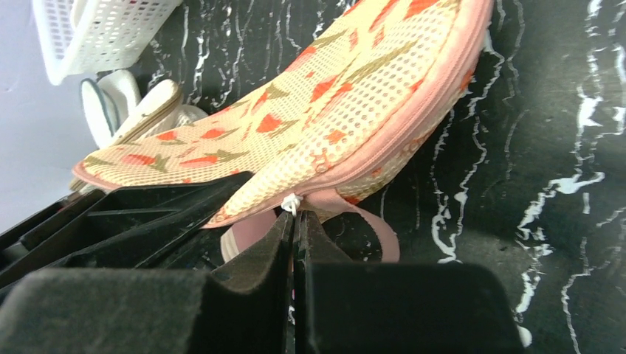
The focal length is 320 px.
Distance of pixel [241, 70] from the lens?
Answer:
~341 millimeters
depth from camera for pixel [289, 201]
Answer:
~136 millimeters
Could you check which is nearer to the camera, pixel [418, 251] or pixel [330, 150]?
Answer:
pixel [330, 150]
